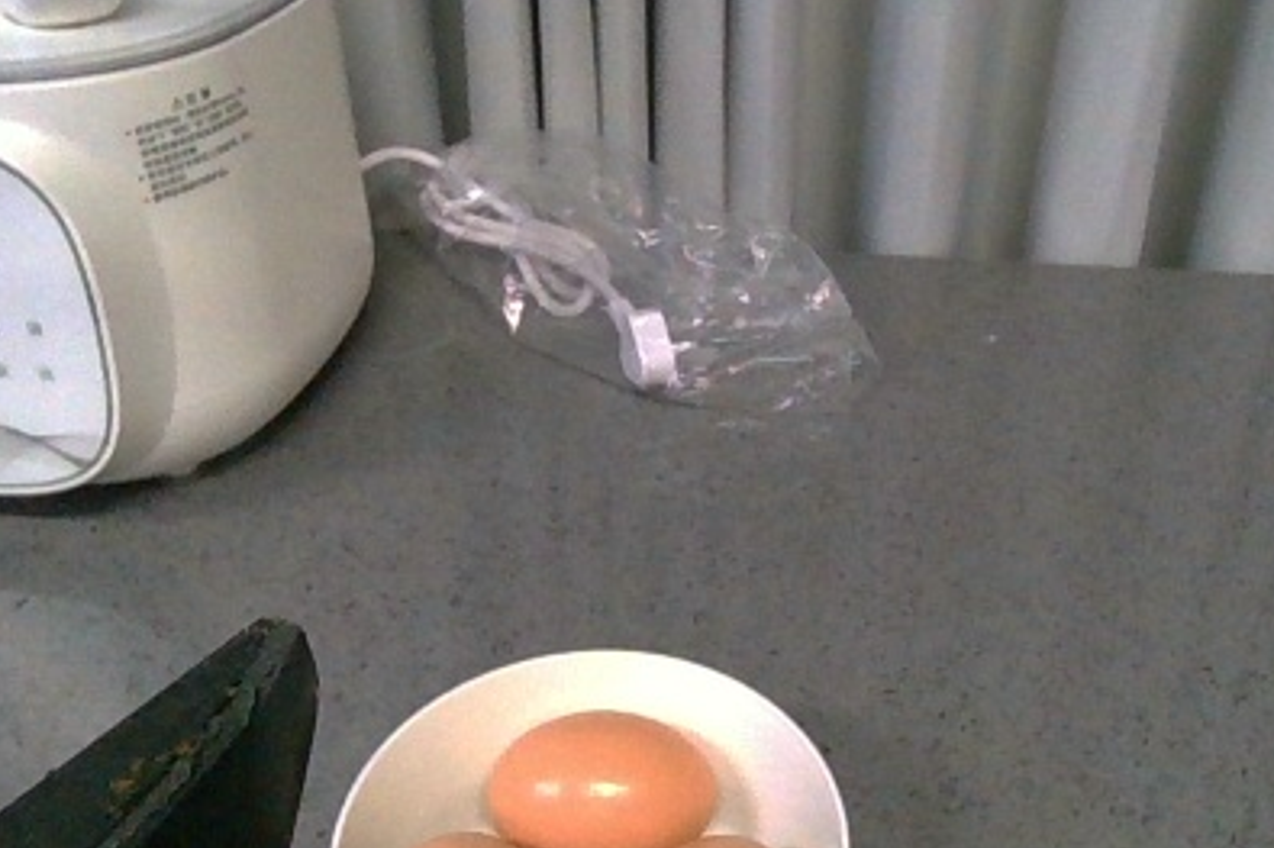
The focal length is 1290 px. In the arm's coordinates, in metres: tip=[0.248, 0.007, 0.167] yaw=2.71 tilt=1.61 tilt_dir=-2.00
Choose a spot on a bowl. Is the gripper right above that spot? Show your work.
Bowl: pixel (369, 801)
Going straight down, the gripper lands: below the picture
Error right in the picture ≈ -0.092 m
Error up in the picture ≈ 0.143 m
Picture right, in the arm's axes = (cos(yaw), sin(yaw)) = (cos(2.71), sin(2.71)) = (-0.908, 0.418)
Picture up, in the arm's axes = (-sin(yaw), cos(yaw)) = (-0.418, -0.908)
Move = error right * picture right + error up * picture up = -0.092 * (-0.908, 0.418) + 0.143 * (-0.418, -0.908) = (0.024, -0.168) m
Goal = tip + move = (0.248, 0.007) + (0.024, -0.168) = (0.272, -0.161) m
Length of the move = sqrt(0.024^2 + (-0.168)^2) = 0.170 m
Lined up (within 0.02 m)? 0.170 >= 0.02, so no
